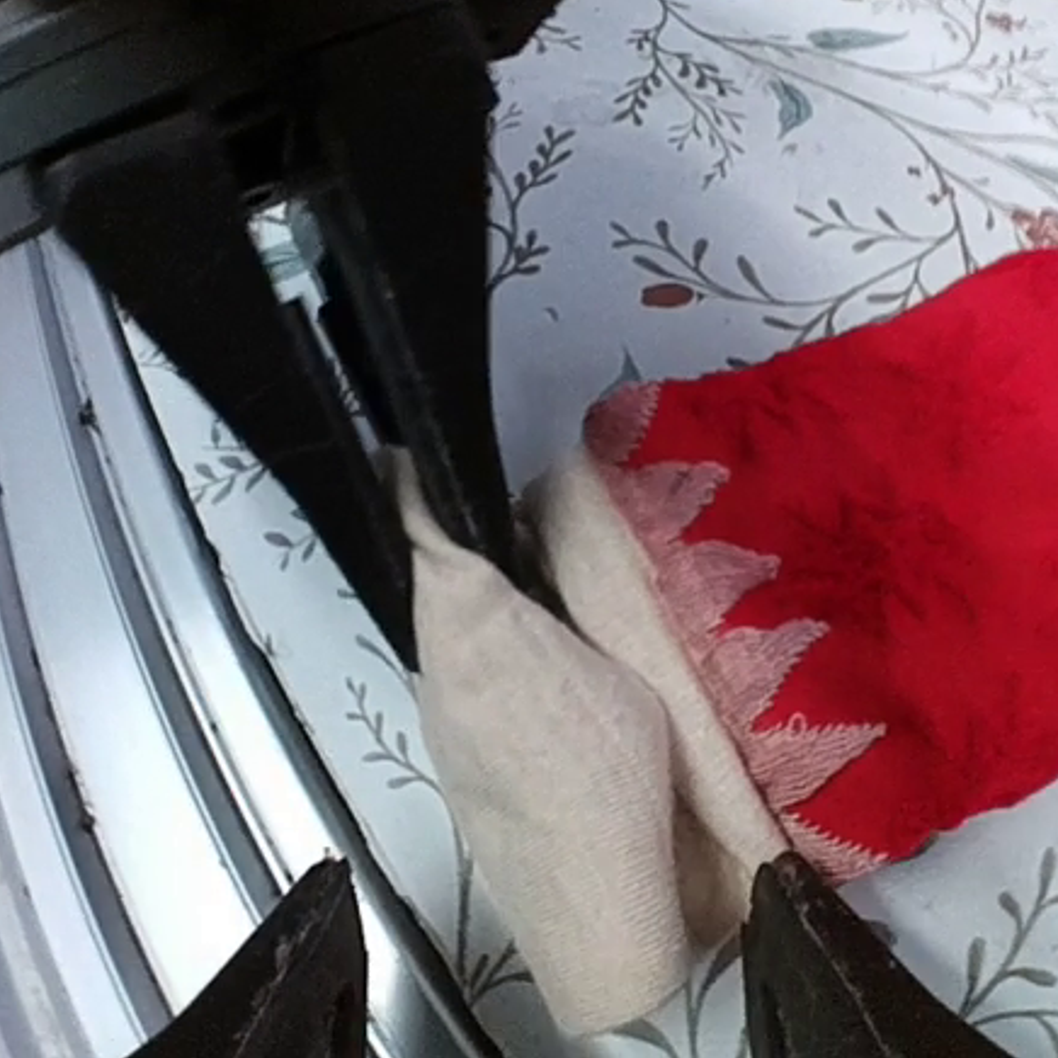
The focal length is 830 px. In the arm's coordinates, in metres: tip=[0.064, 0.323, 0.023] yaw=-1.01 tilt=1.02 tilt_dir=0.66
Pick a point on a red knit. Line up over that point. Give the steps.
Red knit: at (1034, 491)
Where the gripper would land: (556, 896)
Error right in the image ≈ 0.075 m
Error up in the image ≈ 0.050 m
Image right, in the arm's axes = (cos(yaw), sin(yaw)) = (cos(-1.01), sin(-1.01)) = (0.532, -0.847)
Image up, in the arm's axes = (-sin(yaw), cos(yaw)) = (0.847, 0.532)
Move = error right · image right + error up · image up = 0.075 · (0.532, -0.847) + 0.050 · (0.847, 0.532) = (0.082, -0.037) m
Target = tip + move = (0.064, 0.323) + (0.082, -0.037) = (0.146, 0.286) m
Distance to move = √(0.082² + (-0.037)²) = 0.090 m
Lined up before moving (within 0.02 m)? 0.090 ≥ 0.02, so no
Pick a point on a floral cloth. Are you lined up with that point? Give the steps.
Floral cloth: at (792, 112)
Where the gripper would land: (556, 896)
Error right in the image ≈ 0.062 m
Error up in the image ≈ 0.171 m
Image right, in the arm's axes = (cos(yaw), sin(yaw)) = (cos(-1.01), sin(-1.01)) = (0.532, -0.847)
Image up, in the arm's axes = (-sin(yaw), cos(yaw)) = (0.847, 0.532)
Move = error right · image right + error up · image up = 0.062 · (0.532, -0.847) + 0.171 · (0.847, 0.532) = (0.178, 0.038) m
Target = tip + move = (0.064, 0.323) + (0.178, 0.038) = (0.242, 0.361) m
Distance to move = √(0.178² + 0.038²) = 0.182 m
Lined up (within 0.02 m)? 0.182 ≥ 0.02, so no
